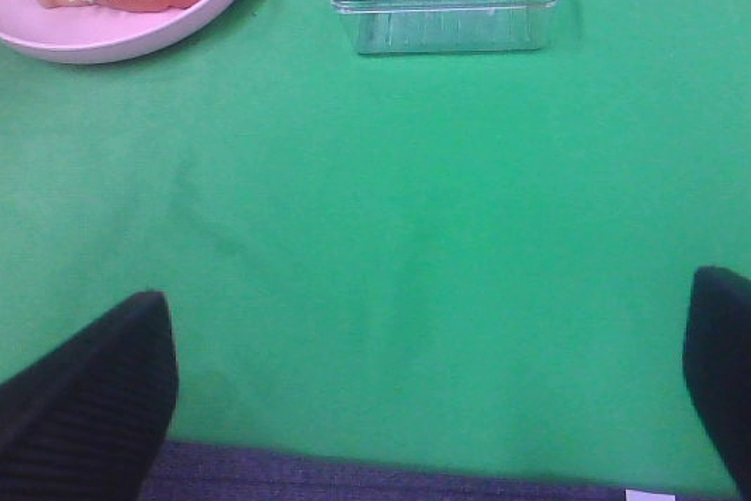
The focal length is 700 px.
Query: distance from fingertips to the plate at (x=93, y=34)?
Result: Roughly 41.0 centimeters.
